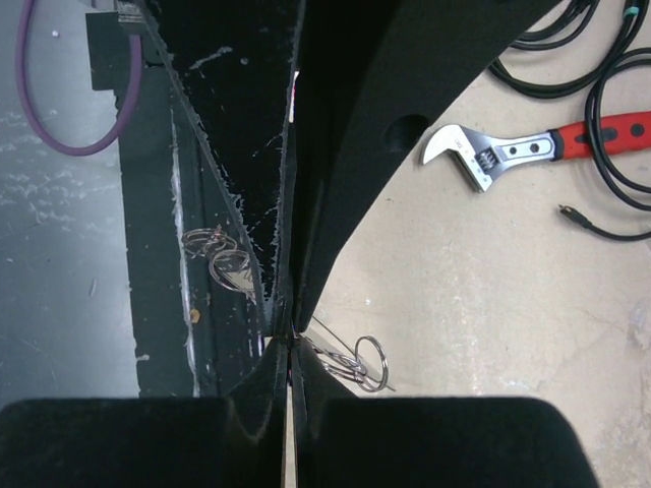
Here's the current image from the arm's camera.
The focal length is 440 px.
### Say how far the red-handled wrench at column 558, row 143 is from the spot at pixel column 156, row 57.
36.5 centimeters

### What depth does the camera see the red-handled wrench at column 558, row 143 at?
41.1 centimeters

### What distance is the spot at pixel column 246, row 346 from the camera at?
38.9 centimeters

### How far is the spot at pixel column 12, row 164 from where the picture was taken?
36.0 centimeters

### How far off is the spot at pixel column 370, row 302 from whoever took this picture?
40.6 centimeters

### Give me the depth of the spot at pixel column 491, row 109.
41.7 centimeters

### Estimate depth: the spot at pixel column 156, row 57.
37.3 centimeters

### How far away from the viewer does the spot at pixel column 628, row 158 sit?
43.4 centimeters

